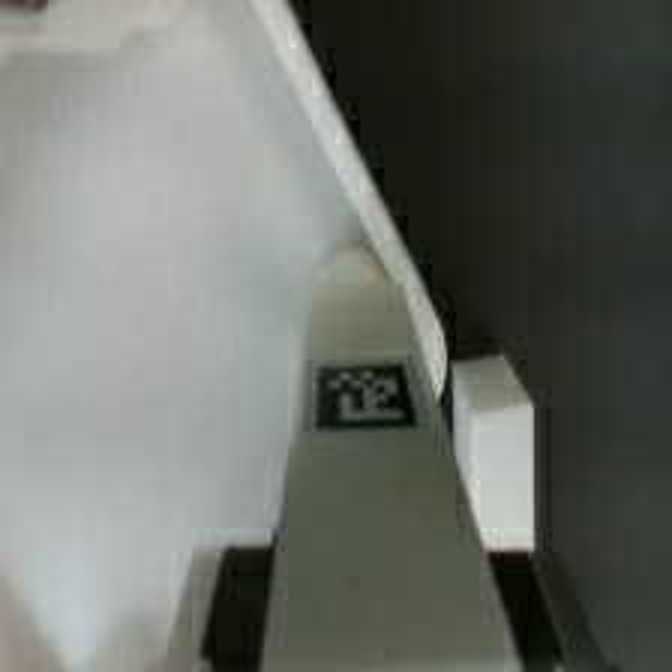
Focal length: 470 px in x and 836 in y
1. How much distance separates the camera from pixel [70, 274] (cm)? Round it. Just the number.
18
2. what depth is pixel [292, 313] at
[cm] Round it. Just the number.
18
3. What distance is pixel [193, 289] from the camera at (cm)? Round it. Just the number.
18
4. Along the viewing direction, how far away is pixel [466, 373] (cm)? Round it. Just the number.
18
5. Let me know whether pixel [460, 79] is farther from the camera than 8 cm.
yes
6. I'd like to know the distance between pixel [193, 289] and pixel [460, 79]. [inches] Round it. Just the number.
4
